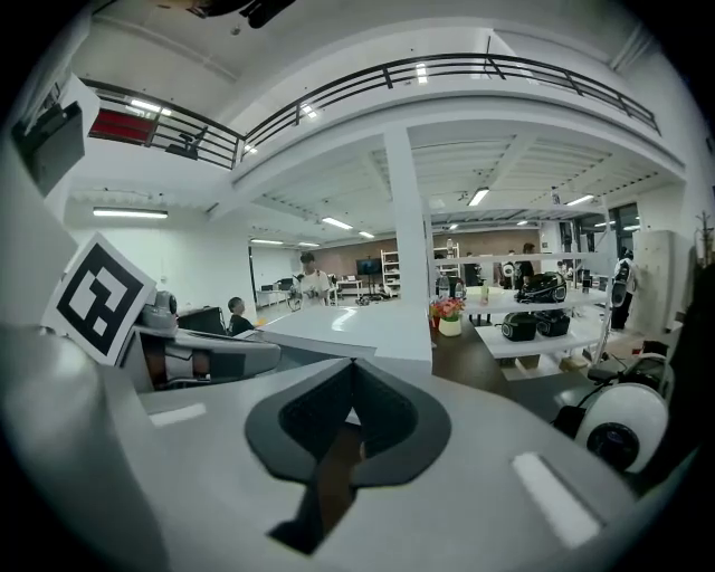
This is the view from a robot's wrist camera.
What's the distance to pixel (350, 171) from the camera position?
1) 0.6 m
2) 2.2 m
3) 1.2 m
2)
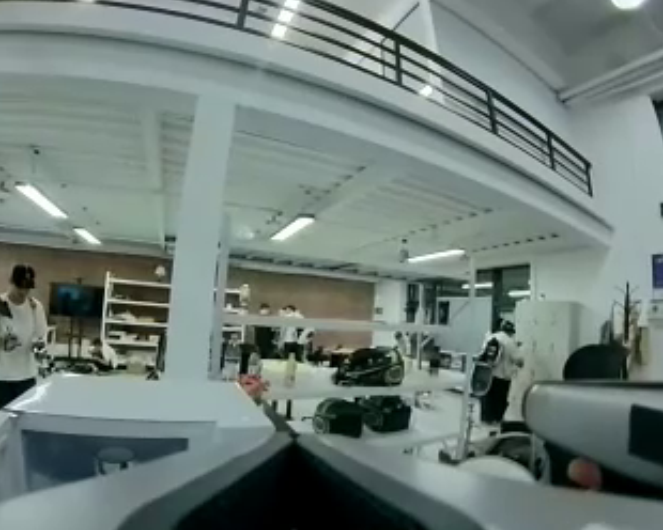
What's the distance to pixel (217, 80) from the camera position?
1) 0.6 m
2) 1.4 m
2)
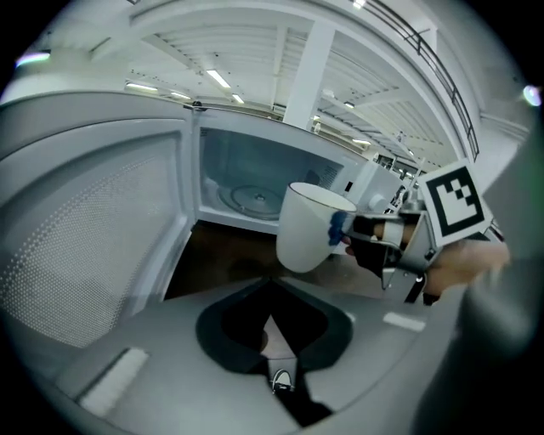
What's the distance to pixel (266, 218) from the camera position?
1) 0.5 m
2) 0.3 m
2)
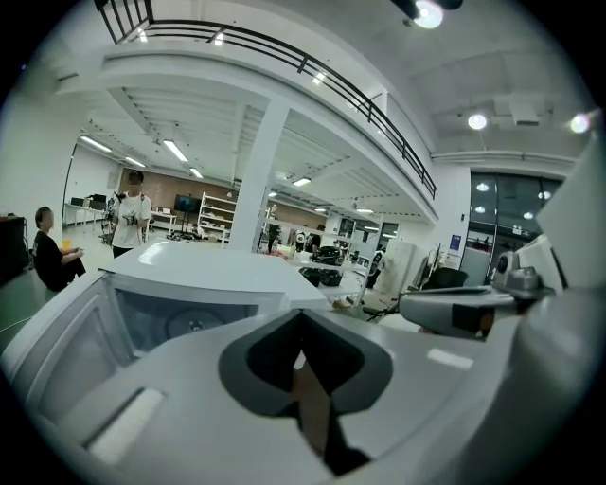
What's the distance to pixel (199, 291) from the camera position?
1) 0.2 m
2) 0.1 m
1)
